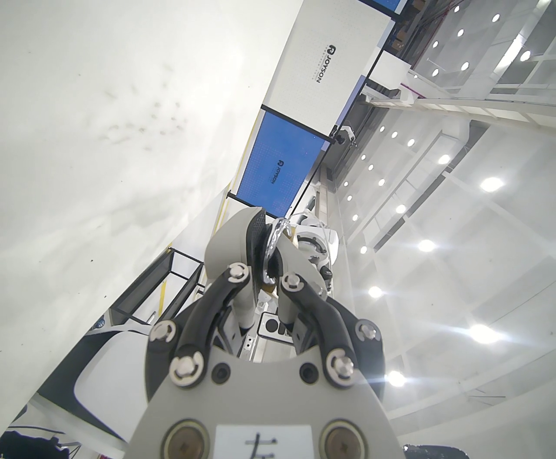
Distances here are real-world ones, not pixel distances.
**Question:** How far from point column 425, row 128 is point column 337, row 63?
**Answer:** around 9.99 meters

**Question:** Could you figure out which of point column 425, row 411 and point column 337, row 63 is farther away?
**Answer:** point column 425, row 411

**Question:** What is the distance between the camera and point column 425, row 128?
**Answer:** around 9.38 meters

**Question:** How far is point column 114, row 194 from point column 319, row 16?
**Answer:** around 3.07 meters

